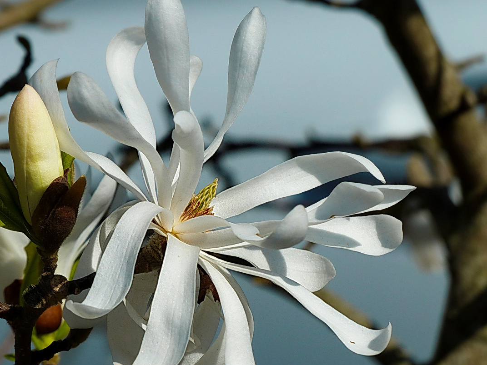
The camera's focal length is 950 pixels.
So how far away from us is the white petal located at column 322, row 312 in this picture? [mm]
195
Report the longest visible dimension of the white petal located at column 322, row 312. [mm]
42
